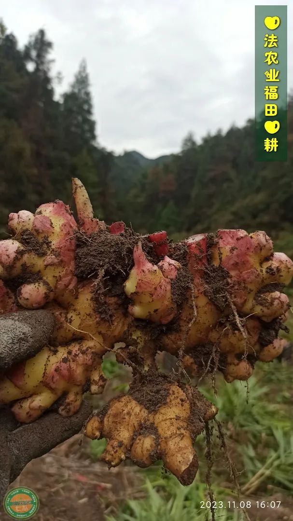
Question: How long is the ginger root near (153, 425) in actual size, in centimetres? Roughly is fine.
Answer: 9 cm.

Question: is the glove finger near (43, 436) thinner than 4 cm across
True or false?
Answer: True.

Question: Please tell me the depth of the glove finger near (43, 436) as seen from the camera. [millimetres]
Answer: 370 mm.

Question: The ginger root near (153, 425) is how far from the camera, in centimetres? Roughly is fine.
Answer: 34 cm.

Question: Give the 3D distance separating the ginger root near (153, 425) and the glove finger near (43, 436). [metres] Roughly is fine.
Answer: 0.09 m.

